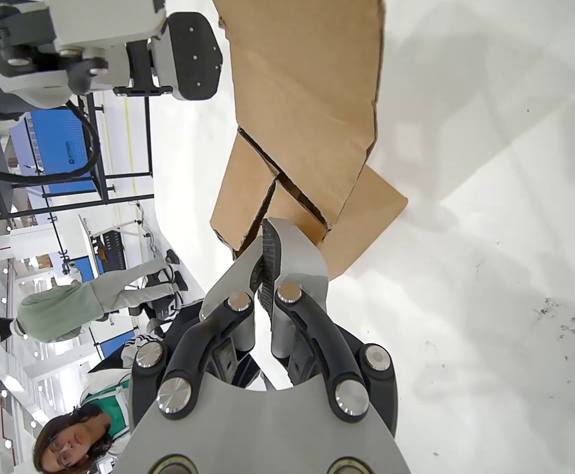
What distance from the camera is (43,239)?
3.415 meters

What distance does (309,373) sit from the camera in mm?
74

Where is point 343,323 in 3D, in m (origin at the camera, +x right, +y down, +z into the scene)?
(0.048, 0.078, 0.217)

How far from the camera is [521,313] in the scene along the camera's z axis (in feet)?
0.405

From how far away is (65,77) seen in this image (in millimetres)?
109

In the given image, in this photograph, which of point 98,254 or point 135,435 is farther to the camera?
point 98,254

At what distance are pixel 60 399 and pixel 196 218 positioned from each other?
5515 millimetres

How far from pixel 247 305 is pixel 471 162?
133 mm

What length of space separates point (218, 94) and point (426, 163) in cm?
24.3

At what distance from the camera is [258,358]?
0.351 m

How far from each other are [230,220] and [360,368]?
11.7 centimetres

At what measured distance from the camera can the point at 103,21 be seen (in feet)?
0.248

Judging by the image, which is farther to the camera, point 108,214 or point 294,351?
point 108,214

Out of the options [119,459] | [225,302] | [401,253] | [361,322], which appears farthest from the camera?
[361,322]

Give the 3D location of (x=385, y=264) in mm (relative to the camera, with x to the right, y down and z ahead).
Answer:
(68, 20, 174)

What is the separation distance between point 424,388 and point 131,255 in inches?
150.73

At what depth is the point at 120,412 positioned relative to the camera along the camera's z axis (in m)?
1.014

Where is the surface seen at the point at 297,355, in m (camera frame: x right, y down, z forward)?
(0.003, 0.040, 0.082)

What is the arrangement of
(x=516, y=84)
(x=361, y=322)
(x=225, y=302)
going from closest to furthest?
(x=225, y=302) → (x=516, y=84) → (x=361, y=322)

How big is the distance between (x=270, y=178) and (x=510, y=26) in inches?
5.17

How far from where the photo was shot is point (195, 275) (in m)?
0.463

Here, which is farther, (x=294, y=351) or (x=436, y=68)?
(x=436, y=68)

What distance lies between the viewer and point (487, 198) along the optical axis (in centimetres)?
12.3
